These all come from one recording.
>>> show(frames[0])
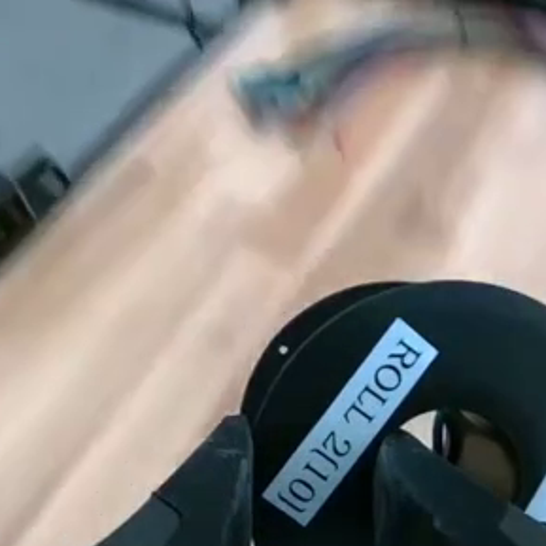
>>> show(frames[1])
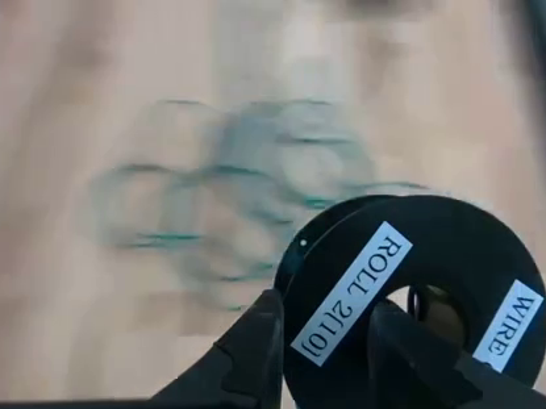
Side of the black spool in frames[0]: right.
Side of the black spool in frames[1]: right.
